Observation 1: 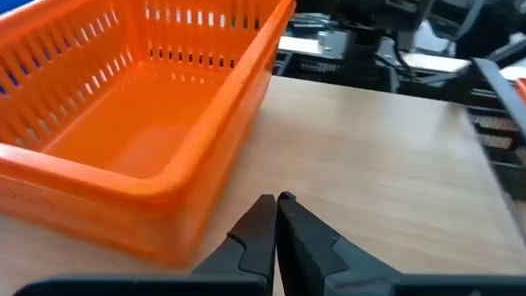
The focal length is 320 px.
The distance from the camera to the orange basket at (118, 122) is 18.5 centimeters.
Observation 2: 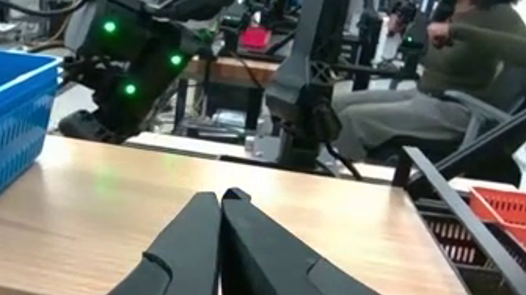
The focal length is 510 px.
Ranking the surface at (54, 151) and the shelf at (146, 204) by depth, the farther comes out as the surface at (54, 151).
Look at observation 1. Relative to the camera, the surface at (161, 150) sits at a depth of 16.9 centimeters.
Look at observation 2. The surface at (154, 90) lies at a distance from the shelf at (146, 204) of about 25.0 centimeters.
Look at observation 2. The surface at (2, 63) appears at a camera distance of 33.8 centimeters.
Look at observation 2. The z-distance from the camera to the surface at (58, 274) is 22.9 centimeters.
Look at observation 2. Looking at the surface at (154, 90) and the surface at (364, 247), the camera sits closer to the surface at (364, 247).
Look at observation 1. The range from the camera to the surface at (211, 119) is 10.1 centimeters.
